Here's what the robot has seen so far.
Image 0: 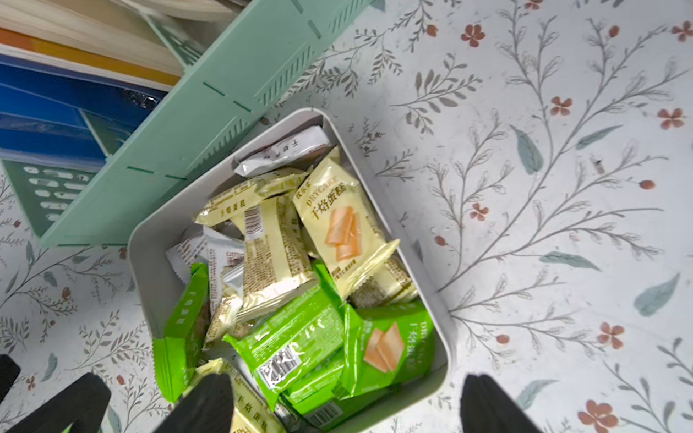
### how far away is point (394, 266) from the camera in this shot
It's roughly 24.9 cm from the lens.

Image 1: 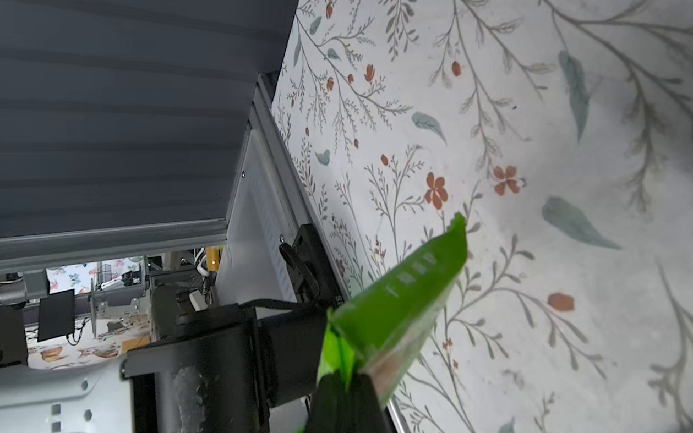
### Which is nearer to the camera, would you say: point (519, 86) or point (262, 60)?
The nearer one is point (519, 86).

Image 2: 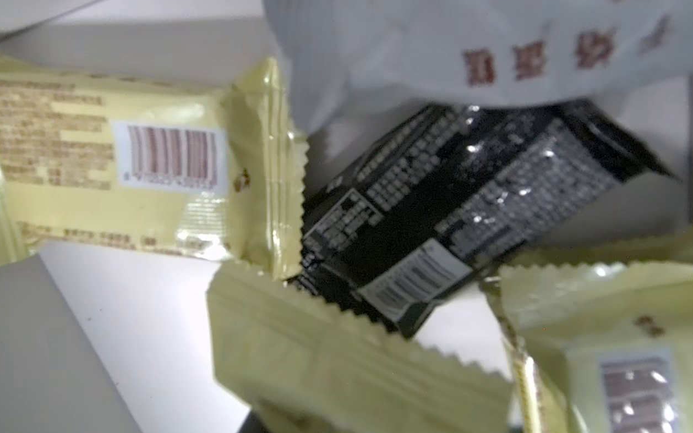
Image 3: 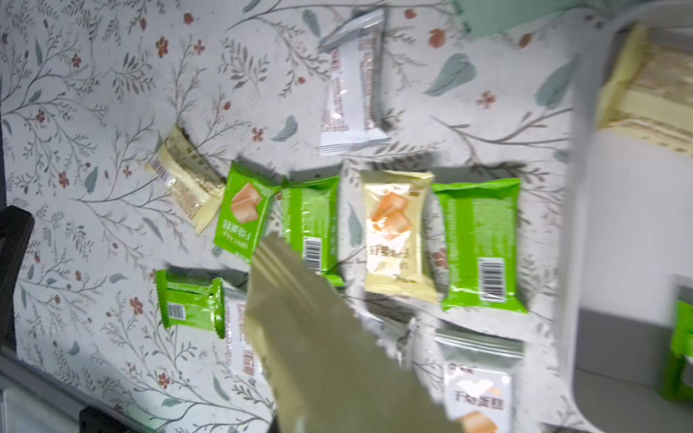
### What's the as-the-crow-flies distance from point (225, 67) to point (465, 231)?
About 23.5 cm, straight-line.

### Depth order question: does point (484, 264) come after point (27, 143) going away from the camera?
no

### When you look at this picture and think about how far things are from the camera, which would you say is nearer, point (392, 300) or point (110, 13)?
Pretty sure it's point (392, 300).

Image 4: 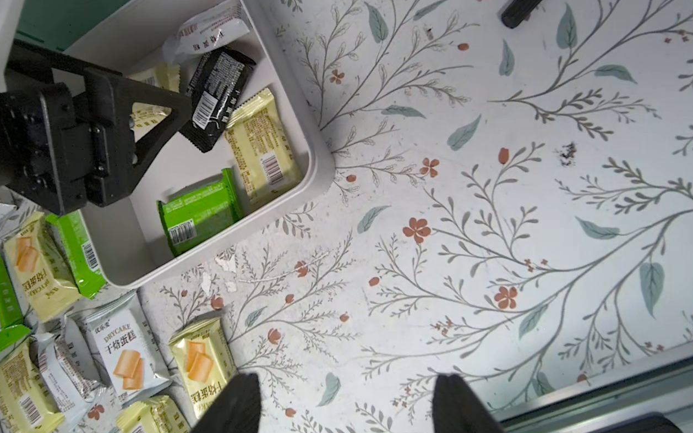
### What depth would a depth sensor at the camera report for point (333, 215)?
The camera is 30.6 cm from point (333, 215).

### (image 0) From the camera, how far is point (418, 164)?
Somewhere near 28.2 cm.

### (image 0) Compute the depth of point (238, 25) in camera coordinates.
Point (238, 25) sits about 23.5 cm away.

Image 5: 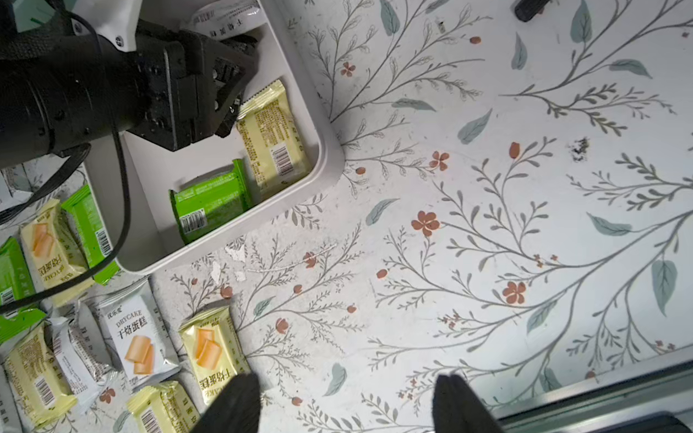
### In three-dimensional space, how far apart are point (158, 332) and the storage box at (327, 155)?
Close to 21.7 cm.

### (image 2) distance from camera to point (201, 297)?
It's about 12.0 cm away.

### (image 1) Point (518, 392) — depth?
The depth is 17.8 cm.

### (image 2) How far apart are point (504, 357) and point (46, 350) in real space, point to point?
That's roughly 13.8 cm.

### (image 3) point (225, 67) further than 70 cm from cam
no

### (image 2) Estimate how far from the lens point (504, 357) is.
Point (504, 357) sits about 11.7 cm away.

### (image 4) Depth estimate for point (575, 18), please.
I'd estimate 26.1 cm.

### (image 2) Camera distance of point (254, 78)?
I'd estimate 8.4 cm.

